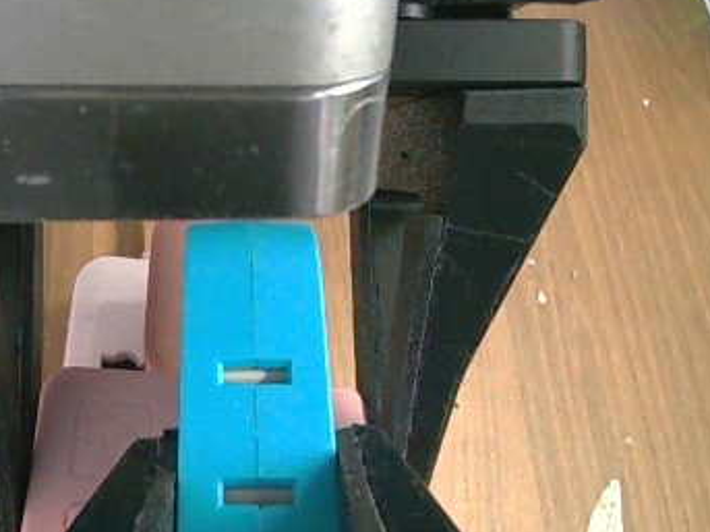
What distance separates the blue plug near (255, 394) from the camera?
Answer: The camera is 86 millimeters from the blue plug near (255, 394).
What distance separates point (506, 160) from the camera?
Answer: The camera is 114 millimeters from point (506, 160).
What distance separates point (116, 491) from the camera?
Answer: The camera is 76 millimeters from point (116, 491).
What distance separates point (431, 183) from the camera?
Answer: The camera is 122 millimeters from point (431, 183).
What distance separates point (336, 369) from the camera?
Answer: The camera is 259 millimeters from point (336, 369).
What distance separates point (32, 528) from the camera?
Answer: The camera is 125 millimeters from point (32, 528).
